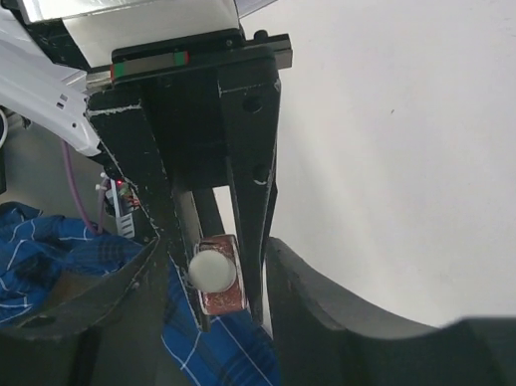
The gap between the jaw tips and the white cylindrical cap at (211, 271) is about 1.0 cm.
